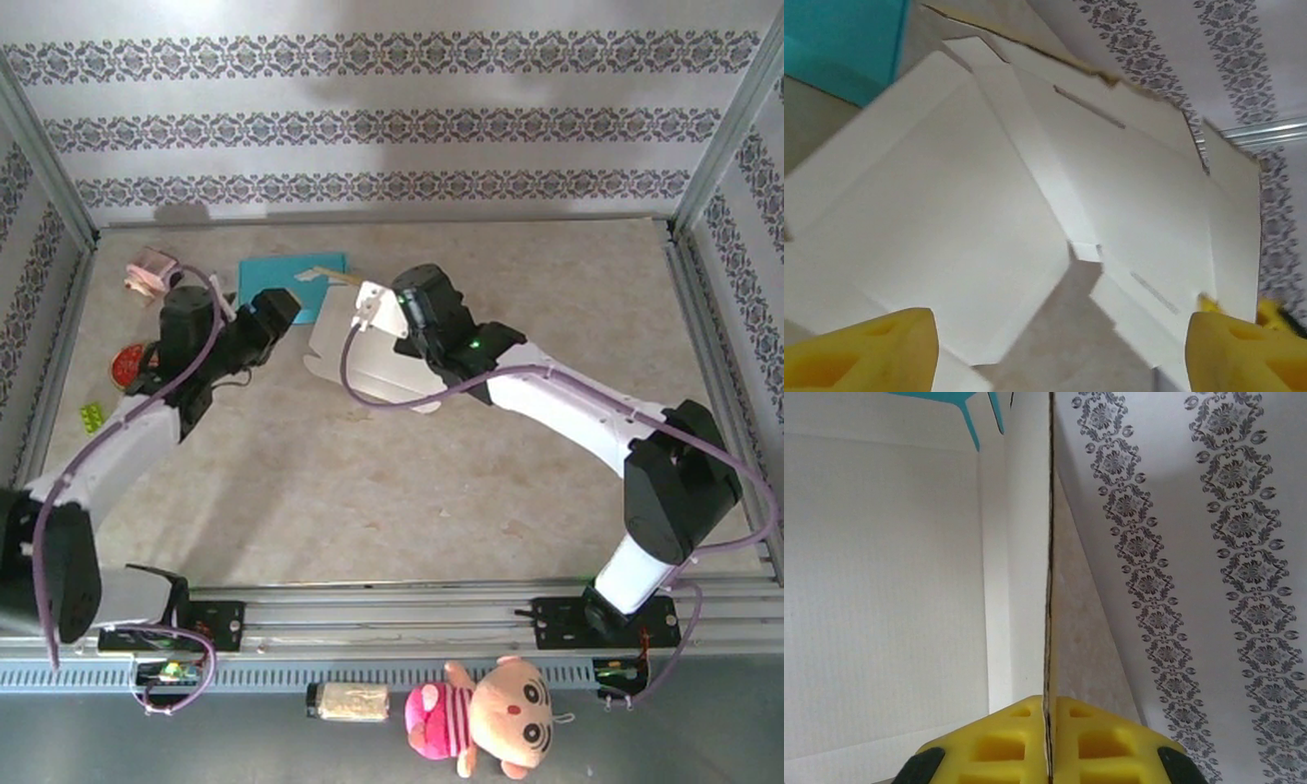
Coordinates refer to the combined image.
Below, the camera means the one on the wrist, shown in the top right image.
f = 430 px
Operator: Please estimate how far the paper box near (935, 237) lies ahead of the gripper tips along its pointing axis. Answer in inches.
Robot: The paper box near (935, 237): 6.2 inches.
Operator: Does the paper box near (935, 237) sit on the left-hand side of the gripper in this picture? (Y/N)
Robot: Y
